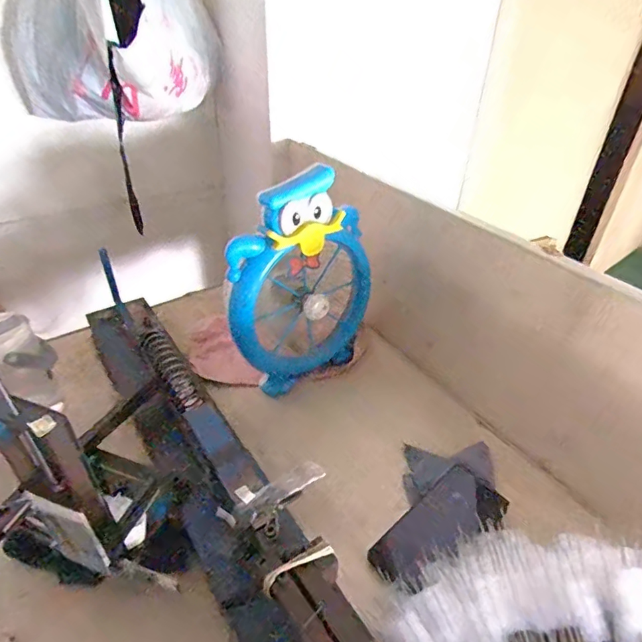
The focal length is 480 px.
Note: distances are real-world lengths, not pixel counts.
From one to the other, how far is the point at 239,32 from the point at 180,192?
40.1cm

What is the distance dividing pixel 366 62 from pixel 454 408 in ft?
2.663

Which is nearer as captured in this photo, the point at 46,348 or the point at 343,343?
the point at 46,348

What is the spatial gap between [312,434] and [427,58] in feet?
3.317

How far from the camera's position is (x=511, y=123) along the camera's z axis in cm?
181.3

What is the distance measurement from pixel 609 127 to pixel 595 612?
6.954 ft

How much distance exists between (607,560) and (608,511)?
19.0cm

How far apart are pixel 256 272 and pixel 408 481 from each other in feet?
1.087

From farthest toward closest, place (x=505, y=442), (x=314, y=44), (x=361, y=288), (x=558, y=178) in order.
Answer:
1. (x=558, y=178)
2. (x=314, y=44)
3. (x=361, y=288)
4. (x=505, y=442)

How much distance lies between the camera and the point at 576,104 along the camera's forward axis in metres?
1.844

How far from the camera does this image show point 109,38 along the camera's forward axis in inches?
25.91

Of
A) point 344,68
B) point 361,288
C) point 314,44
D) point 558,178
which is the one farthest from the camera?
point 558,178

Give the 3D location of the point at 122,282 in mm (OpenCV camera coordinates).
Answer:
(-571, -110, 1368)

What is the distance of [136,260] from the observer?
1.332 metres

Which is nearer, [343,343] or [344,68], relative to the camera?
[343,343]

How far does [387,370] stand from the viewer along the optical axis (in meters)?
0.742

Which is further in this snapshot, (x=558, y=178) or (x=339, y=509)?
(x=558, y=178)

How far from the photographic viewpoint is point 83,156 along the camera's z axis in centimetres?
111.1

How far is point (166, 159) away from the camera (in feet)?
3.680

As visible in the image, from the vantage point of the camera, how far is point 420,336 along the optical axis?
72.9cm

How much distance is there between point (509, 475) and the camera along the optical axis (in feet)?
2.029

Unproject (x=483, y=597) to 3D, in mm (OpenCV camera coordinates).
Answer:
(130, 221, 380)

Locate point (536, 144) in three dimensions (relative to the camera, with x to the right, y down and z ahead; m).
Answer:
(0.862, -0.706, 1.901)
